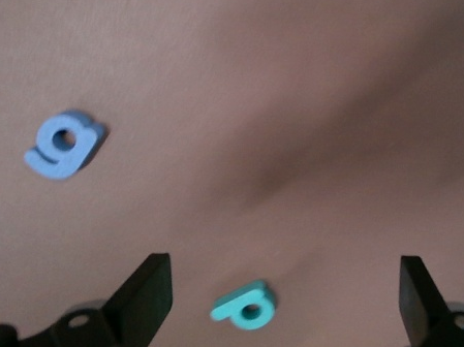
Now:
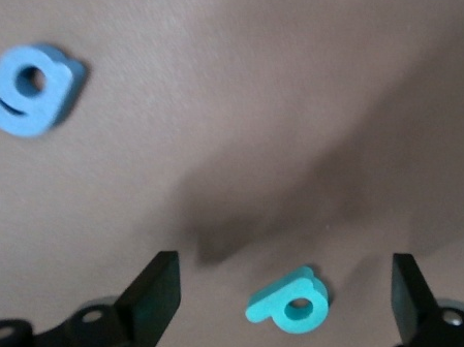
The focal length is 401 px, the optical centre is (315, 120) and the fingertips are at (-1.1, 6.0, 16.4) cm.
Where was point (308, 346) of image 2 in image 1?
[257, 340]
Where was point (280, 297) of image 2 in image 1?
[238, 303]
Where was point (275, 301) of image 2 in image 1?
[233, 305]
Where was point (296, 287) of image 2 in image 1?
[250, 296]
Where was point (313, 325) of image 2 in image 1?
[262, 323]
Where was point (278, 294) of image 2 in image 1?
[236, 301]
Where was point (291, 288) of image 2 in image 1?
[246, 297]
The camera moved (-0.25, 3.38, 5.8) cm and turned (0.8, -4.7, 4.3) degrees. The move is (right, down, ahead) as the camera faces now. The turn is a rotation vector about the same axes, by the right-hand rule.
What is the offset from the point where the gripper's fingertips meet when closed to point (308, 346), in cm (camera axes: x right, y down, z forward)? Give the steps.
Match in image 1: (257, 340)
Lens distortion: small
With the camera's turn undone = (257, 340) rotated by (-0.8, 4.7, -4.3) degrees = (307, 348)
Shift in y = 348 - 346 = 2 px, too small to triangulate
Estimated depth: about 17.8 cm
Right of the camera = (x - centre x) * depth / focal length = (308 - 315) * 17.8 / 401 = -0.3 cm
Down from the camera = (y - centre y) * depth / focal length = (346 - 120) * 17.8 / 401 = 10.0 cm
From the fingertips = (right, down, depth) - fingertips = (-0.3, 10.0, 17.8) - (-1.1, 6.0, 16.4) = (0.8, 4.0, 1.4) cm
Would the fingertips close on that exact spot? no
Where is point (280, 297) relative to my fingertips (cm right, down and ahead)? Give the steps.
Match in image 1: (238, 303)
Lens distortion: small
With the camera's turn undone = (238, 303) rotated by (-0.8, 4.7, -4.3) degrees = (285, 312)
Shift in y = 312 - 297 = 15 px
Pixels from centre = 312 - 120 = 192 px
Depth = (focal length * move down - pixels from centre * move ahead) / shift = (401 * 3.38 - 192 * 5.8) / 15 = (1355.38 - 1113.6) / 15 = 241.78 / 15 = 16.1 cm
Right of the camera = (x - centre x) * depth / focal length = (280 - 315) * 16.1 / 401 = -1.4 cm
Down from the camera = (y - centre y) * depth / focal length = (297 - 120) * 16.1 / 401 = 7.1 cm
From the fingertips = (right, down, depth) - fingertips = (-1.4, 7.1, 16.1) - (-1.1, 6.0, 16.4) = (-0.3, 1.1, -0.3) cm
Would the fingertips close on that exact spot? maybe
